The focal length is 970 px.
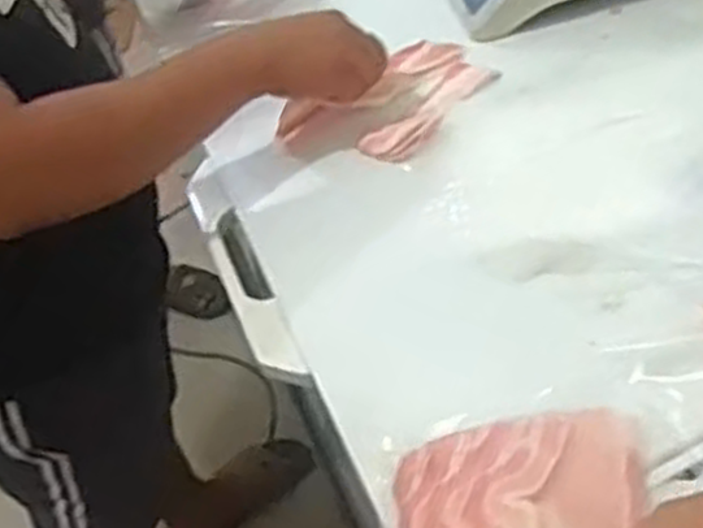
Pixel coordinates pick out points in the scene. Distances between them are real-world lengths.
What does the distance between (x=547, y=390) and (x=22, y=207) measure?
1.558ft

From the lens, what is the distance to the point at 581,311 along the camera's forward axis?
2.408 feet

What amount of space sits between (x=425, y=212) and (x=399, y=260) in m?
0.055

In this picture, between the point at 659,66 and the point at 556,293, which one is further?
the point at 659,66

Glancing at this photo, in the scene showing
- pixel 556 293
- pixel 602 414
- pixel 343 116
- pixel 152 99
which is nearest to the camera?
pixel 602 414

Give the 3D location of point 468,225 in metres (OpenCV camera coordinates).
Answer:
(0.101, -0.033, 0.827)

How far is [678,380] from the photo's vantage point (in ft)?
2.168

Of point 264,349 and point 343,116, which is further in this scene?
point 343,116

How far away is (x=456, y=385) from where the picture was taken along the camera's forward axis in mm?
732

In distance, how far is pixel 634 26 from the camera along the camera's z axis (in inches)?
38.32

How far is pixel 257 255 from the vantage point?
34.26 inches

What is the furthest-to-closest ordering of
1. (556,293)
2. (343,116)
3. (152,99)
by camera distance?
1. (343,116)
2. (152,99)
3. (556,293)

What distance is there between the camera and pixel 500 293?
0.773m

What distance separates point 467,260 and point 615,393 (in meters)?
0.186

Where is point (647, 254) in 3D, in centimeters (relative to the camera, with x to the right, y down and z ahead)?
(23.6, -0.7, 74.9)

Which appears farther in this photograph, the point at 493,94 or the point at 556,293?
the point at 493,94

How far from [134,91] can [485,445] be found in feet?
1.470

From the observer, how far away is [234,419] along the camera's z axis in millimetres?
2040

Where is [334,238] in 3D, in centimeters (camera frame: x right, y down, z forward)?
(-1.2, -2.3, 86.0)

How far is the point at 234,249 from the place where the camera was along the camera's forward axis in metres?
0.898

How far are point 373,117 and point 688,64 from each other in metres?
0.316

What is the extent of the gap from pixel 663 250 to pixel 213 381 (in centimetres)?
138.7

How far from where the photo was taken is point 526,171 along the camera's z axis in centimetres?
85.0
